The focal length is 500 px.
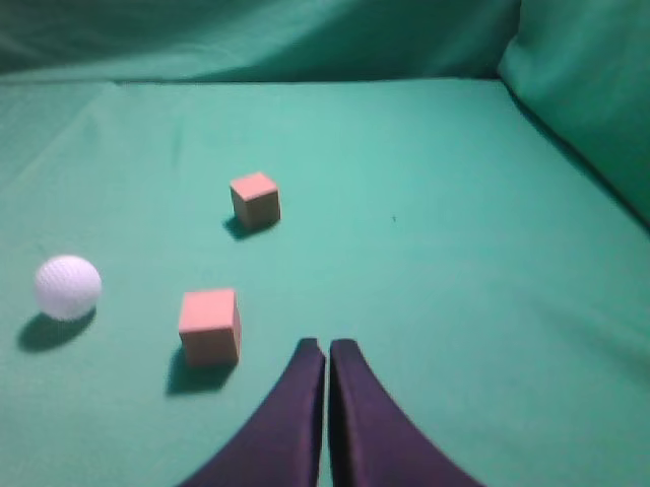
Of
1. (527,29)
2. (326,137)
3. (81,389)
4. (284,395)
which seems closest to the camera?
(284,395)

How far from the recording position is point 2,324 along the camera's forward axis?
309mm

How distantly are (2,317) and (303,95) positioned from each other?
0.37 metres

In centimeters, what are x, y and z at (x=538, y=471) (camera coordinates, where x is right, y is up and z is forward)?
(9.5, -11.1, 22.6)

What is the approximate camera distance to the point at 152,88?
61.0 centimetres

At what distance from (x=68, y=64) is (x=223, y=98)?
224 millimetres

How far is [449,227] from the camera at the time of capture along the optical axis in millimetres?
368

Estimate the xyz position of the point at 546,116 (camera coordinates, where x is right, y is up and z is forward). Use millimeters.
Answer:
(219, 109, 501)

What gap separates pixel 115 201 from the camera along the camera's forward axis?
41.7cm

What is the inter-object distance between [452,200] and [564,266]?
9.8cm

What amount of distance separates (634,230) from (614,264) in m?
0.05

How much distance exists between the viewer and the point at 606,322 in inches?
11.45

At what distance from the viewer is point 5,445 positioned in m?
0.24

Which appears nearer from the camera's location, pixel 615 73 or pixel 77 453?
pixel 77 453

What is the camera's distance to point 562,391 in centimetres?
25.7

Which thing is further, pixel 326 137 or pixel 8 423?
pixel 326 137

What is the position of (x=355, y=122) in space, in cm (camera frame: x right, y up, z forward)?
(3.0, 10.6, 51.3)

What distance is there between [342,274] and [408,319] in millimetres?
57

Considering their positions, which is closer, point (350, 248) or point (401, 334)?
point (401, 334)

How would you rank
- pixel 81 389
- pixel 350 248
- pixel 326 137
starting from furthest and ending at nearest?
1. pixel 326 137
2. pixel 350 248
3. pixel 81 389

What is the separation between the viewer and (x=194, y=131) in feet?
1.68

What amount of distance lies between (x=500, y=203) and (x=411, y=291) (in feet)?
0.40

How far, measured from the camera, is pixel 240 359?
0.28 m
